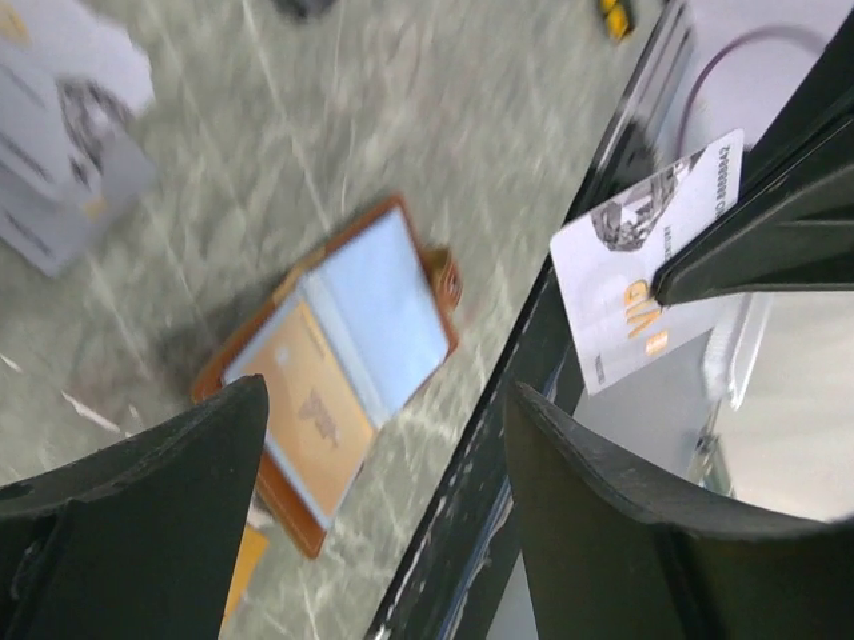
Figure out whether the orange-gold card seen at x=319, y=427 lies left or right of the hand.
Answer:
left
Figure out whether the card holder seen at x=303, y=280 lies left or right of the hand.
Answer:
left
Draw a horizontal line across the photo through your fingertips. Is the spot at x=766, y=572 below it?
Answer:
Yep.
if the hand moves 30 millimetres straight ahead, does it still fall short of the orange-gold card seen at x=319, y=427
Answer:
Yep.
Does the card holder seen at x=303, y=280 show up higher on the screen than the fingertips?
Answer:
Yep.
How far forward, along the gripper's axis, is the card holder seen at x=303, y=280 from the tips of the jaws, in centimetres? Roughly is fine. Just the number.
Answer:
10
